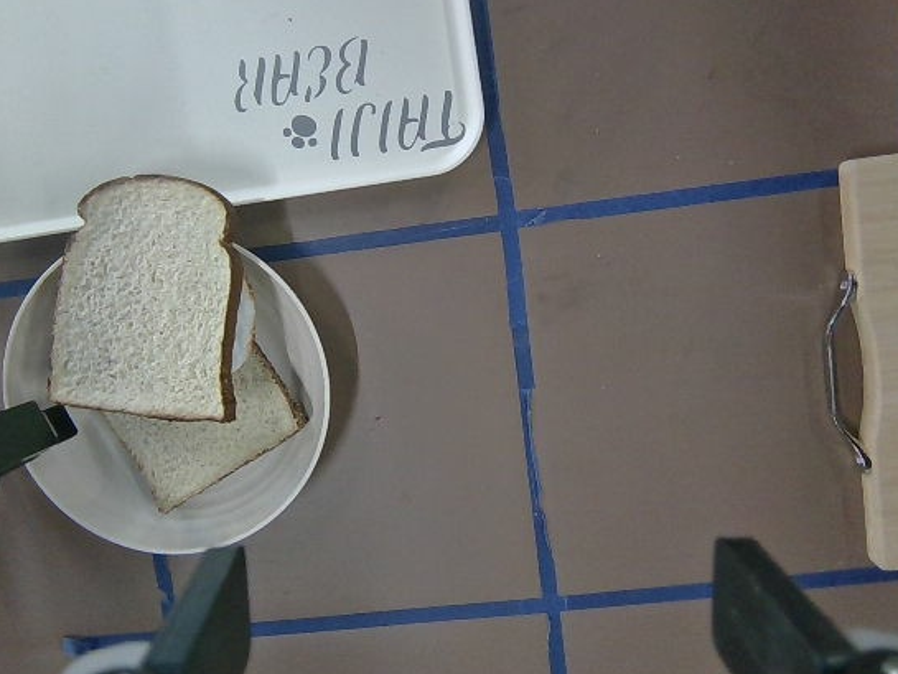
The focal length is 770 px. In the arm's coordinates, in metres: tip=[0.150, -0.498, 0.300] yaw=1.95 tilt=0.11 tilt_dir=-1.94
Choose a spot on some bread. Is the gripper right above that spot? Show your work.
Bread: at (154, 266)
Where the gripper would land: (480, 359)
Offset right in the image ≈ -0.181 m
Offset up in the image ≈ 0.062 m
Image right, in the arm's axes = (cos(yaw), sin(yaw)) = (cos(1.95), sin(1.95)) = (-0.370, 0.929)
Image up, in the arm's axes = (-sin(yaw), cos(yaw)) = (-0.929, -0.370)
Move = offset right × image right + offset up × image up = -0.181 × (-0.370, 0.929) + 0.062 × (-0.929, -0.370) = (0.009, -0.191) m
New position = tip + move = (0.150, -0.498) + (0.009, -0.191) = (0.159, -0.689) m
Length of the move = √(0.009² + (-0.191)²) = 0.191 m
Lined up (within 0.02 m)? 0.191 ≥ 0.02, so no
